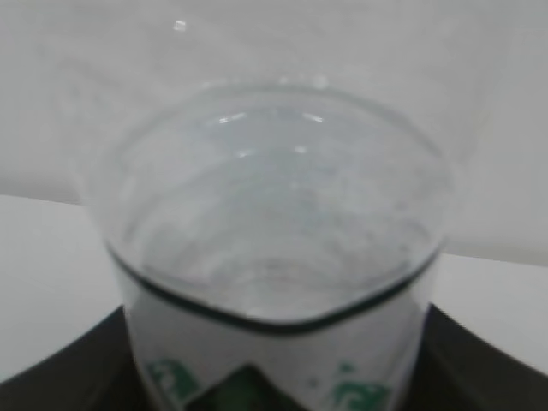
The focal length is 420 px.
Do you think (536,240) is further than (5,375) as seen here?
Yes

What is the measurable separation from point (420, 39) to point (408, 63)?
0.013 metres

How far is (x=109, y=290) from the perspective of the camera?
0.672 feet

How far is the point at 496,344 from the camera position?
0.197 meters

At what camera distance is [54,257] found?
221 mm

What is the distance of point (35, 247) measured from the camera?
22.6 cm

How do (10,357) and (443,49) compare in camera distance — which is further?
(443,49)

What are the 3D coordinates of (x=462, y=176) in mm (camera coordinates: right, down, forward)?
(113, -8, 255)

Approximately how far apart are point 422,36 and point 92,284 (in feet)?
0.677

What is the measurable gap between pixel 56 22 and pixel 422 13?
19.9 centimetres

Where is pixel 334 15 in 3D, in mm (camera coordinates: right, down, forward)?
(30, -90, 217)

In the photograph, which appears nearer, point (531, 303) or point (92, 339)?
point (92, 339)

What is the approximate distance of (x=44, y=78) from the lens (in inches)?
9.98

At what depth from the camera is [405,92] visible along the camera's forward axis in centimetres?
23.3

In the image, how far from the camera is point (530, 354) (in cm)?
19.3

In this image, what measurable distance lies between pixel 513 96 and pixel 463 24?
4.8 centimetres

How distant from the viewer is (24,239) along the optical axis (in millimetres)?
232
